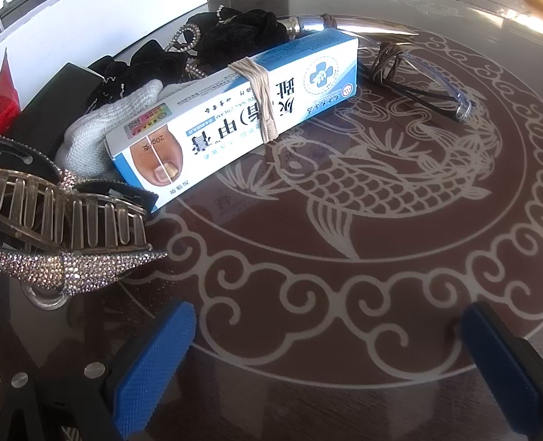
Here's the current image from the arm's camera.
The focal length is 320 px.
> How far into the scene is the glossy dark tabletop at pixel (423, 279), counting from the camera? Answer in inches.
4.5 inches.
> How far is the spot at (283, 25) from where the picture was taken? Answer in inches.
8.1 inches.
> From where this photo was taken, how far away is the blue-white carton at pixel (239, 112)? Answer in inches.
5.6 inches.
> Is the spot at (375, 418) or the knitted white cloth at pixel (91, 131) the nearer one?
The spot at (375, 418).
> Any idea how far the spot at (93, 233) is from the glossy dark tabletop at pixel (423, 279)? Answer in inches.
5.3 inches.
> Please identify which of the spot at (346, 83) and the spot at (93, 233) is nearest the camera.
The spot at (93, 233).
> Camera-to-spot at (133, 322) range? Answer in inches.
4.8 inches.
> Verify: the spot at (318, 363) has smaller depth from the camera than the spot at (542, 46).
Yes.
